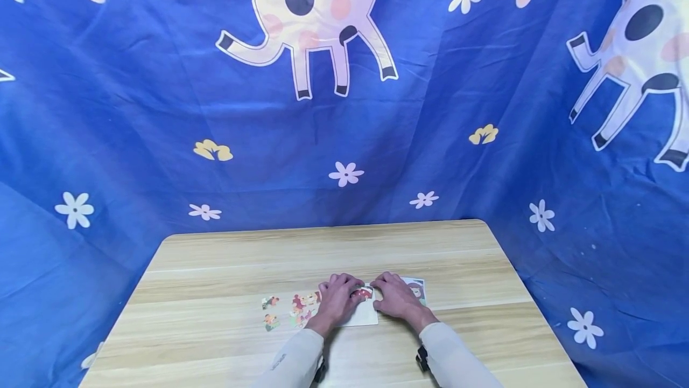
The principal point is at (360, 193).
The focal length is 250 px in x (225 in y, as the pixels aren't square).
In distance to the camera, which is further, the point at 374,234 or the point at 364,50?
the point at 374,234

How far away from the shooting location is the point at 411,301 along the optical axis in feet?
1.80

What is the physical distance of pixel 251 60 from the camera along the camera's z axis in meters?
0.40

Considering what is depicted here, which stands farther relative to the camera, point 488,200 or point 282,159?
point 488,200

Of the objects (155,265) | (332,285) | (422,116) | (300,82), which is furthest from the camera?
(155,265)

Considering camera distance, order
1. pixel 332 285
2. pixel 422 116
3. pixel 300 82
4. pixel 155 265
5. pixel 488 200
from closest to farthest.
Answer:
pixel 300 82 < pixel 422 116 < pixel 332 285 < pixel 155 265 < pixel 488 200

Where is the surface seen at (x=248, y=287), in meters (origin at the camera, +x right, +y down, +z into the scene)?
(-0.282, 0.264, 0.641)

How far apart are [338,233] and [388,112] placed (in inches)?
17.79

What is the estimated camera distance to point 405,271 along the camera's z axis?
0.71m

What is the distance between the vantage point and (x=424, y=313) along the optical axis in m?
0.52

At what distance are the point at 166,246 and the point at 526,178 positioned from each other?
960 mm

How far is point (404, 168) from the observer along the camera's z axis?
25.74 inches

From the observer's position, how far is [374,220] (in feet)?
2.72

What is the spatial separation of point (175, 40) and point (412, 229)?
29.27 inches

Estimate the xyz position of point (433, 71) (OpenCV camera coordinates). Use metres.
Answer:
(0.131, -0.242, 0.455)

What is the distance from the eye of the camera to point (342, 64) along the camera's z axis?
454mm

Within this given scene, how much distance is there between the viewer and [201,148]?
516mm

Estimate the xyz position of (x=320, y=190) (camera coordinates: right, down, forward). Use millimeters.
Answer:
(-104, -7, 663)

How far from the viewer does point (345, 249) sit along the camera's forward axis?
0.76 meters

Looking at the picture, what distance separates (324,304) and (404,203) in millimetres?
378

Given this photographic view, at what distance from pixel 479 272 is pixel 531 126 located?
1.451ft

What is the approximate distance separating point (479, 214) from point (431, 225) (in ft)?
0.54

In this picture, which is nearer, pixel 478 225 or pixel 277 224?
pixel 277 224
